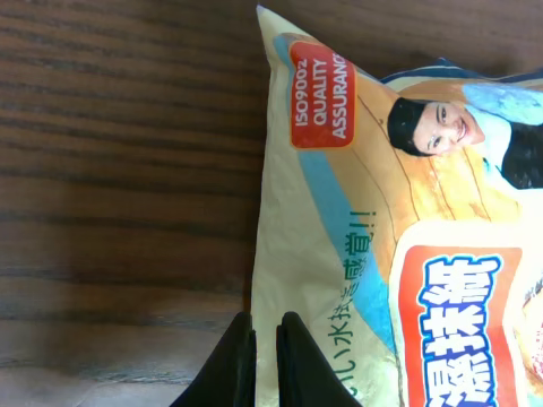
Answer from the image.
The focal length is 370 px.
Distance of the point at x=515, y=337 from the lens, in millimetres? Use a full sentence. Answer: The depth of the point at x=515, y=337 is 113mm.
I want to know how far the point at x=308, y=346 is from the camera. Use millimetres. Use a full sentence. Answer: The distance between the lens and the point at x=308, y=346 is 77mm.
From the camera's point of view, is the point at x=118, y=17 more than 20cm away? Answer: No.
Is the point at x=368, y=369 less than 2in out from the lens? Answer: No.
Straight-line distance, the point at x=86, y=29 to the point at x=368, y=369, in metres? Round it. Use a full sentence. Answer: The distance separating the point at x=86, y=29 and the point at x=368, y=369 is roughly 0.13m.
